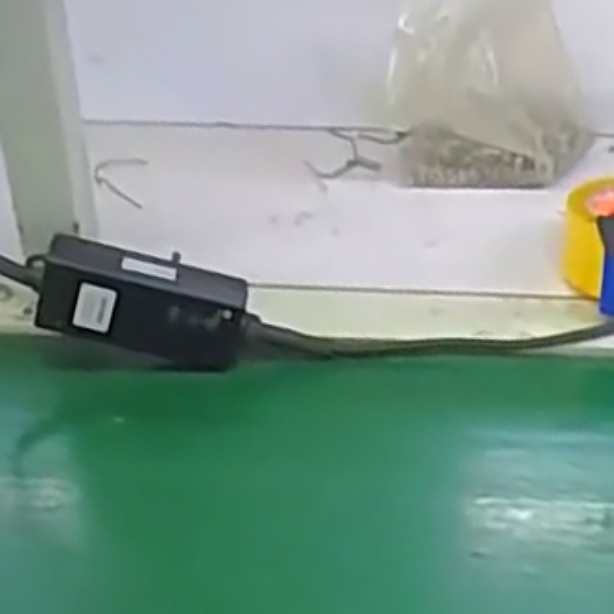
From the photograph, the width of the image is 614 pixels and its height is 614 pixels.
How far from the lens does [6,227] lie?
66.8cm

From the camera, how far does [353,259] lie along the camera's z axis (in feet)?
2.561

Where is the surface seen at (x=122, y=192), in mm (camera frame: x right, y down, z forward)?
(-135, -83, 855)

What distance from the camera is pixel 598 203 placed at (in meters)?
0.739

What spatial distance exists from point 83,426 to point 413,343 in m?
0.204

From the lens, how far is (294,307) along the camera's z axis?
68.8cm

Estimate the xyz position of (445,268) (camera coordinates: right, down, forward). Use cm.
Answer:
(9.2, -2.6, 76.7)

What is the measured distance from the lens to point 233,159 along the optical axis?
2.978ft

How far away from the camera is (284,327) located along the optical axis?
2.255 feet

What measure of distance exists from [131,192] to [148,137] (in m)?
0.077

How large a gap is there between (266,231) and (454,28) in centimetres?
18.9

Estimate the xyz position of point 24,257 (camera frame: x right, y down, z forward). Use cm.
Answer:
(-16.5, -2.9, 68.2)

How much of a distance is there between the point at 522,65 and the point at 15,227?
0.374m

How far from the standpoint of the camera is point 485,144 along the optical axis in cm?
82.6

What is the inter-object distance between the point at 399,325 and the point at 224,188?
22.3 cm

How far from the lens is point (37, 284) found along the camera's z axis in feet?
2.184

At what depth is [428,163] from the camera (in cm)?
84.9

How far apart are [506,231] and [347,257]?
117 millimetres
